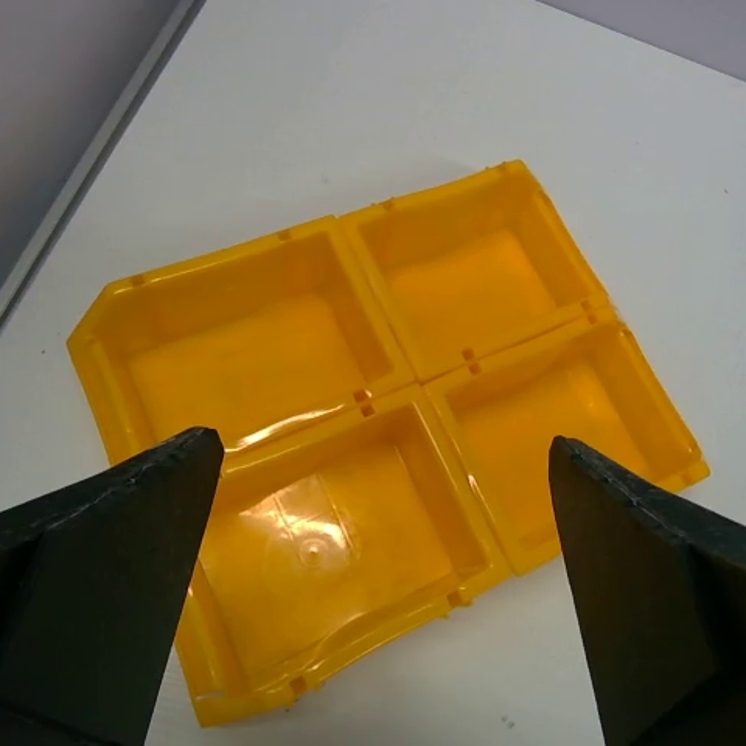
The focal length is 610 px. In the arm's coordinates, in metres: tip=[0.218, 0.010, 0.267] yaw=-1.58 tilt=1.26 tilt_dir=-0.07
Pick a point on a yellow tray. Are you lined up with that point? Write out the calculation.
Yellow tray: pixel (386, 361)
Where the gripper would land if it went straight down: (322, 550)
Offset right in the image ≈ 0.027 m
Offset up in the image ≈ 0.101 m
Image right, in the arm's axes = (cos(yaw), sin(yaw)) = (cos(-1.58), sin(-1.58)) = (-0.009, -1.000)
Image up, in the arm's axes = (-sin(yaw), cos(yaw)) = (1.000, -0.009)
Move = offset right × image right + offset up × image up = 0.027 × (-0.009, -1.000) + 0.101 × (1.000, -0.009) = (0.101, -0.028) m
Goal = tip + move = (0.218, 0.010) + (0.101, -0.028) = (0.319, -0.018) m
Distance to move = √(0.101² + (-0.028)²) = 0.105 m
Lined up (within 0.02 m)? 0.105 ≥ 0.02, so no
